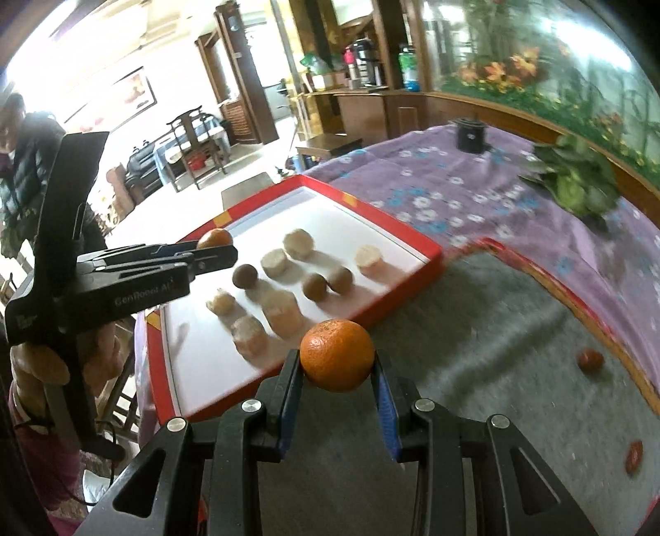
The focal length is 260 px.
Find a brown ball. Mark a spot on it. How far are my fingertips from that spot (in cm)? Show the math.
Where the fingertips would meet: pixel (335, 363), depth ≈ 12.9 cm
Brown ball: pixel (340, 280), depth ≈ 20.1 cm
Ahead = object depth - fingertip depth = 20.1 - 12.9 = 7.2 cm
Right of the fingertips ≈ 0.5 cm
Down from the fingertips ≈ -4.7 cm
Total distance = √(ahead² + right² + down²) = √(7.2² + 0.5² + (-4.7)²) = 8.6 cm
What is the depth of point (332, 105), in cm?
170.6
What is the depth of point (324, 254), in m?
0.252
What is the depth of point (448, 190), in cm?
30.4
